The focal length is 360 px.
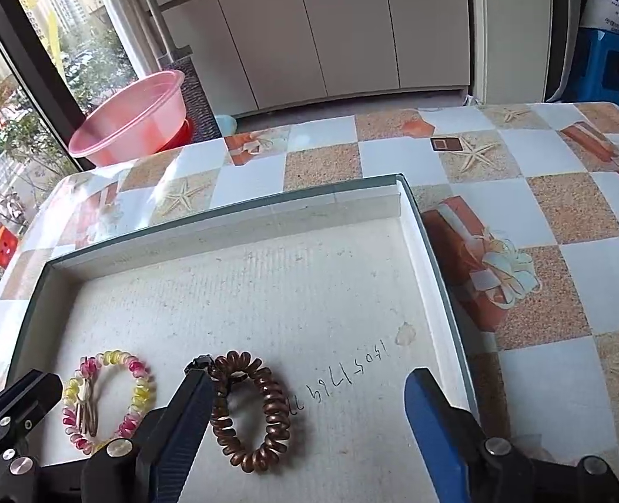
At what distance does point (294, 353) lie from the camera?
19.0 cm

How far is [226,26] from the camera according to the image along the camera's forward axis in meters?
1.119

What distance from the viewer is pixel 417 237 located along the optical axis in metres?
0.199

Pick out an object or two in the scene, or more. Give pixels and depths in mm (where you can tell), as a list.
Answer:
- shallow white tray [440, 288]: 165 mm
- pink basin [134, 112]
- small metal clip [84, 412]: 183 mm
- pink-and-yellow spiral hair tie [140, 388]
- brown spiral hair tie [252, 418]
- blue stool [611, 65]

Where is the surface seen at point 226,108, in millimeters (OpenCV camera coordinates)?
(-347, -608, 1414)

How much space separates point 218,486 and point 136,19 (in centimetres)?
147.5

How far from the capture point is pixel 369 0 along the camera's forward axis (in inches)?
40.28

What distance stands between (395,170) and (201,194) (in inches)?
6.53

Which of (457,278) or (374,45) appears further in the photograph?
(374,45)

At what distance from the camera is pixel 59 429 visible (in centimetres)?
18.5

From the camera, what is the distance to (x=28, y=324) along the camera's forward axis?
21.6 centimetres

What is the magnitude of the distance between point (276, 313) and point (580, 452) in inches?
7.40

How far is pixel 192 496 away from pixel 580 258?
0.270 meters

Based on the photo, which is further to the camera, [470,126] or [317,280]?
[470,126]

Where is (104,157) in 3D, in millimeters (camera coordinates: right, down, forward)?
(-529, -257, 813)

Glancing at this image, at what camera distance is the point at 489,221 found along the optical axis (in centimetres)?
22.2

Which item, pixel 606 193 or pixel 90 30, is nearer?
pixel 606 193

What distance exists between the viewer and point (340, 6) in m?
1.056
